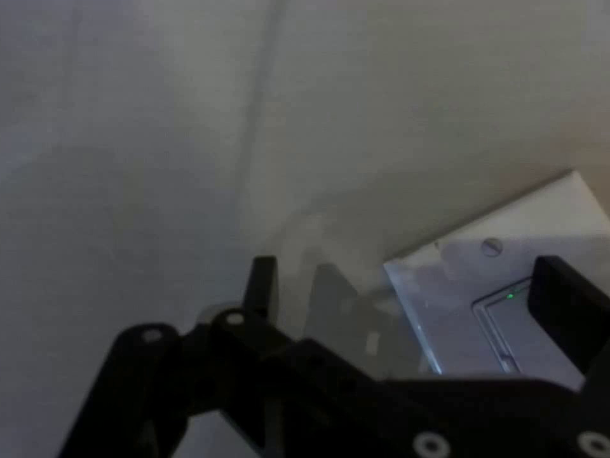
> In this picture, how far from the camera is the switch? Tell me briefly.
Approximately 174 millimeters.
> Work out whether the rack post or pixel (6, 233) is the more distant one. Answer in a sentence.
This photo doesn't show any rack post.
